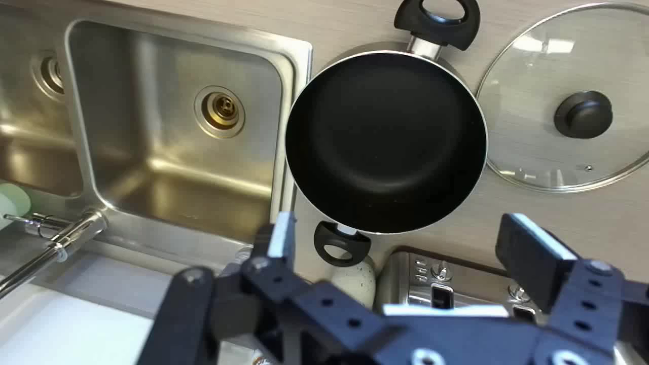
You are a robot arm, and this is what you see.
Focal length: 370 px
Verify: the uncovered black pot located at (385, 136) has smaller depth from the camera than the spot at (95, 341). True or false?
True
What's the camera's distance to the spot at (226, 334) (cm)?
11.5 centimeters
Farther one, the spot at (219, 140) or the spot at (561, 236)?
The spot at (219, 140)
is the spot at (15, 151) closer than 60 centimeters to the camera
True or false?
False
Give me the depth of the spot at (596, 295). [cm]
9.6 centimeters
What distance is the spot at (513, 80) from the camera at (cm)?
48.6 centimeters
If you measured straight from the spot at (95, 341) to the uncovered black pot located at (385, 136) with a ruler, what would you get (cm)?
67.4 centimeters
